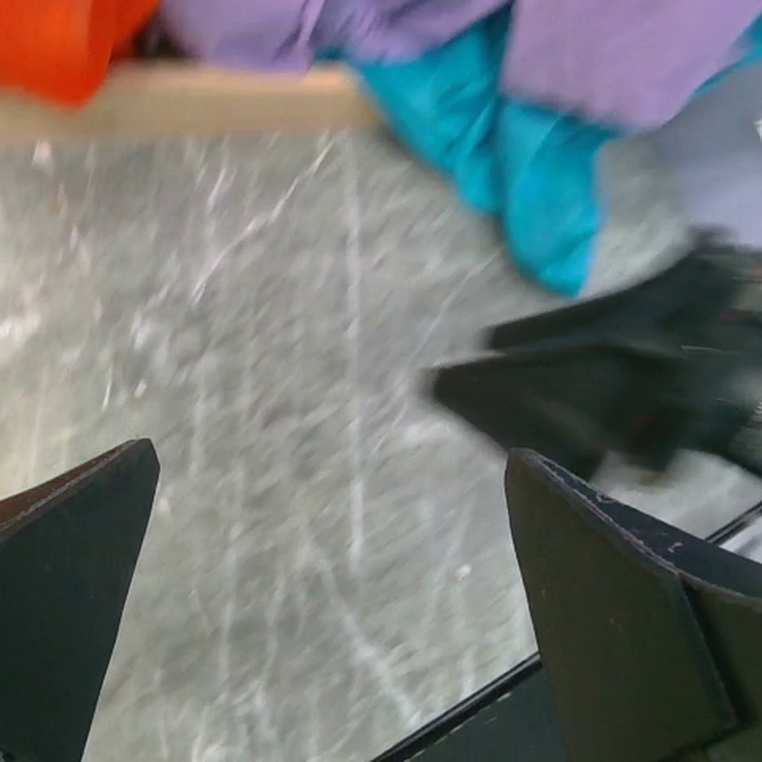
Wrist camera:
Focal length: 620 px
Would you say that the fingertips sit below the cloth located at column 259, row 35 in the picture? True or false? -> True
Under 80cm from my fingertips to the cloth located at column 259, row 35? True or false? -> True
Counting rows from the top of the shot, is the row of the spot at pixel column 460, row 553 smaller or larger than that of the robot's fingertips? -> Larger
